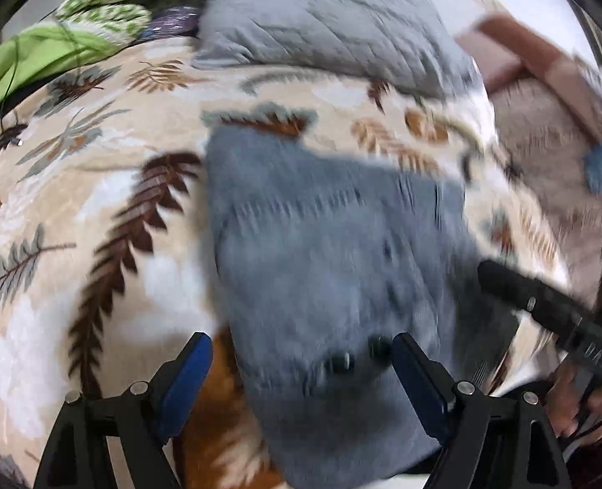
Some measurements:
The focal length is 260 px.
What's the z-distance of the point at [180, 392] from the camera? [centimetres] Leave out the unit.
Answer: 7.3
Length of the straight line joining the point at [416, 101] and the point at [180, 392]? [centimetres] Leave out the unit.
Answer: 66.1
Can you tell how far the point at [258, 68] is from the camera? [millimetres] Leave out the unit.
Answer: 378
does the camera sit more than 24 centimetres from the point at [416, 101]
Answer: Yes.
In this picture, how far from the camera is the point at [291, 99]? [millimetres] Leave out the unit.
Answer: 332
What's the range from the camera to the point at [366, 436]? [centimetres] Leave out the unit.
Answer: 10.2
